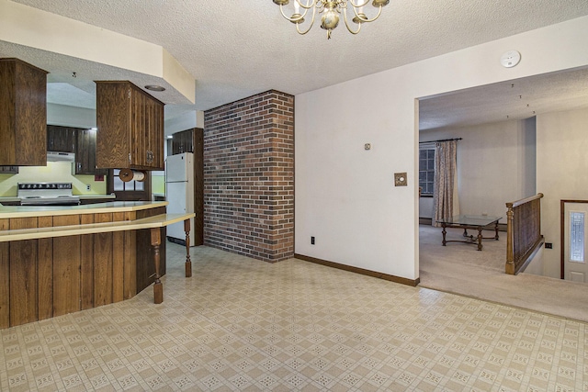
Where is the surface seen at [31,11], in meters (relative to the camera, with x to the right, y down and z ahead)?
(-1.99, -1.40, 2.30)

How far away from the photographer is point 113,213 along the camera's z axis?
2908mm

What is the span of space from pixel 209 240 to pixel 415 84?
4139 millimetres

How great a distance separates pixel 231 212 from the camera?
16.4 feet

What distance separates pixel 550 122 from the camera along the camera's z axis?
5758mm

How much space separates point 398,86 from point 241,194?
8.94 ft

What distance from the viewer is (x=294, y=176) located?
466 cm

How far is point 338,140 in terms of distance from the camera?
4.06m

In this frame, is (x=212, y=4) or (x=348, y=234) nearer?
(x=212, y=4)

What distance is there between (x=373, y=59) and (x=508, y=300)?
2.77 meters

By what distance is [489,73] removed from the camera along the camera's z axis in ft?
9.30

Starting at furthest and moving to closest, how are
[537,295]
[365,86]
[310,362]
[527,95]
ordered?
[527,95] → [365,86] → [537,295] → [310,362]

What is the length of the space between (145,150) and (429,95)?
3204 millimetres

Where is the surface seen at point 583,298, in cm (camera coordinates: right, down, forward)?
(278, 99, 290)

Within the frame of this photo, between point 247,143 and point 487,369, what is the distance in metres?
3.89

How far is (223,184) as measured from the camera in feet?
16.8

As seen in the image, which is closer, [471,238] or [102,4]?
[102,4]

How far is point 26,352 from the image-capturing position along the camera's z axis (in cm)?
206

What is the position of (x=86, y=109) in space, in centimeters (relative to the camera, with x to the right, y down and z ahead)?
(-400, -167, 584)

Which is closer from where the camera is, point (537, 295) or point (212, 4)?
point (212, 4)

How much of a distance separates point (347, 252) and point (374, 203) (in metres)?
0.77

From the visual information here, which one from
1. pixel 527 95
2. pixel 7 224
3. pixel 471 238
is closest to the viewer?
pixel 7 224

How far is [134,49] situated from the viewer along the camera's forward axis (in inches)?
110
